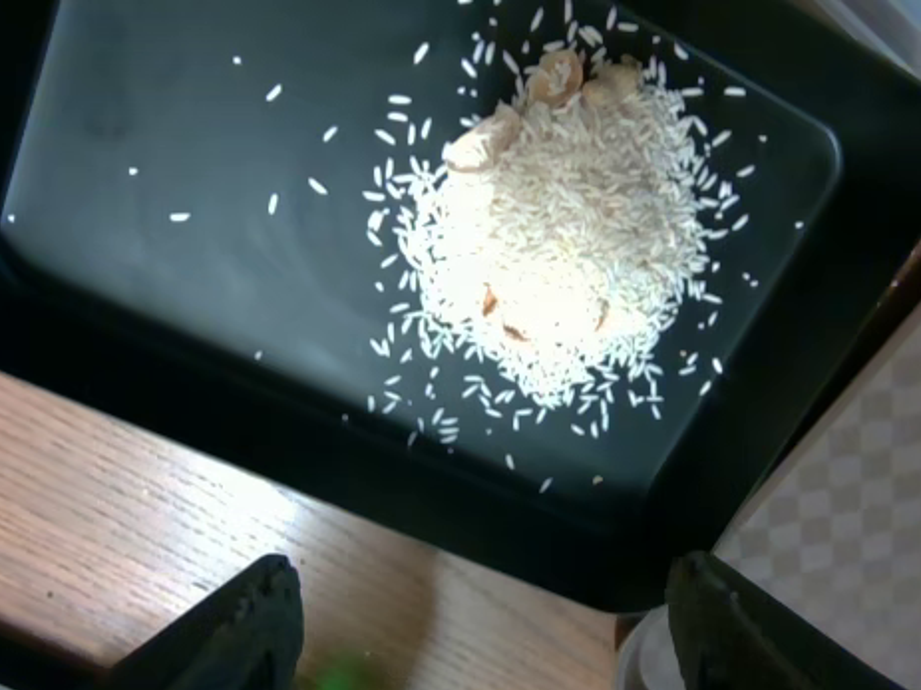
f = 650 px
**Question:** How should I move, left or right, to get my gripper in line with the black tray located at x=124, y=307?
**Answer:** left

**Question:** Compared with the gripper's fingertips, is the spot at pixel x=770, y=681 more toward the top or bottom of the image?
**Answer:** bottom

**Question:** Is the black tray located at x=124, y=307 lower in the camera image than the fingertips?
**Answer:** no

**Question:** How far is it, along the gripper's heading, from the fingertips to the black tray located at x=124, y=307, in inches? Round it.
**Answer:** 5 in

